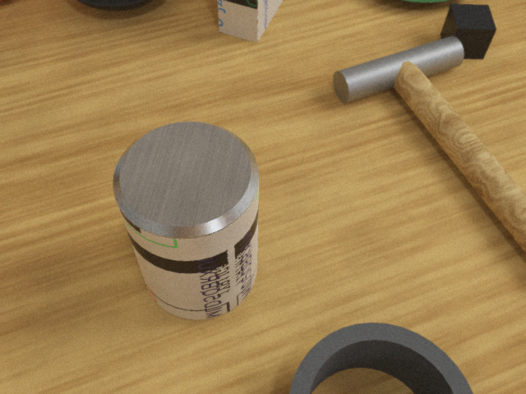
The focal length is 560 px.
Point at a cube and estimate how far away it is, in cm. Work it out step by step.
Location: (470, 28)
Edge pixels: (444, 21), (492, 37)
Size in the image = sqrt((492 - 444)^2 + (37 - 21)^2) = 51 px
Real size: about 4.4 cm
Distance from the camera = focal length * real size / size in the image = 560 * 4.4 / 51 = 48.3 cm
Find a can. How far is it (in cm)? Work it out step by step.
Location: (191, 216)
Edge pixels: (123, 220), (257, 220)
Size in the image = 257 - 123 = 134 px
Real size: about 7.0 cm
Distance from the camera = focal length * real size / size in the image = 560 * 7.0 / 134 = 29.3 cm
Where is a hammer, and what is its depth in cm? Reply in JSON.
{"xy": [440, 121], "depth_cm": 42.1}
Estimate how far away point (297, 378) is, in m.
0.285
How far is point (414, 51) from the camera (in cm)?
45.9
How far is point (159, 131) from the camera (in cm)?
29.6
